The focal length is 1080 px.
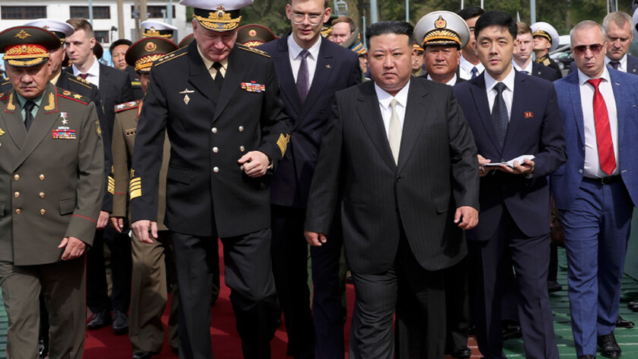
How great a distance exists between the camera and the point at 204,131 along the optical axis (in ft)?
18.4

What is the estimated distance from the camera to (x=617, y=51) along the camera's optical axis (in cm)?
767

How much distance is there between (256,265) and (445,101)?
1.31 metres

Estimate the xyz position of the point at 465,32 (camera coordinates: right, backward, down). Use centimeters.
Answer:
(90, -665, -90)

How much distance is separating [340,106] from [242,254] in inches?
37.0

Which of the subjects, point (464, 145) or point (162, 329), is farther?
point (162, 329)

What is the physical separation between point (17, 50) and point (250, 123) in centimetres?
128

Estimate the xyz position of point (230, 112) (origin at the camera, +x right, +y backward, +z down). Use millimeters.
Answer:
(-461, -5638, -348)

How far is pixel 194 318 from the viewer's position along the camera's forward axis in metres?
5.58

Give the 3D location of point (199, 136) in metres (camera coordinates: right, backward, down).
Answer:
(-0.62, -5.61, -0.22)

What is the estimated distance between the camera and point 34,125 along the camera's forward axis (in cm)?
578

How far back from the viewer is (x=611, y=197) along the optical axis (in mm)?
6520

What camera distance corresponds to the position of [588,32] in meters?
6.49

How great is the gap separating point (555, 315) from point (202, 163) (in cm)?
376

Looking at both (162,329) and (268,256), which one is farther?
(162,329)

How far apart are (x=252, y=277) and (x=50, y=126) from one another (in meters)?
1.35

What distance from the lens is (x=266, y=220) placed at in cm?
575

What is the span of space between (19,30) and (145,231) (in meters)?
1.31

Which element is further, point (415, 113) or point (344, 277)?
point (344, 277)

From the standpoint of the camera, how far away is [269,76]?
582 centimetres

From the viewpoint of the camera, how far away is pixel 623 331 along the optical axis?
7571 mm
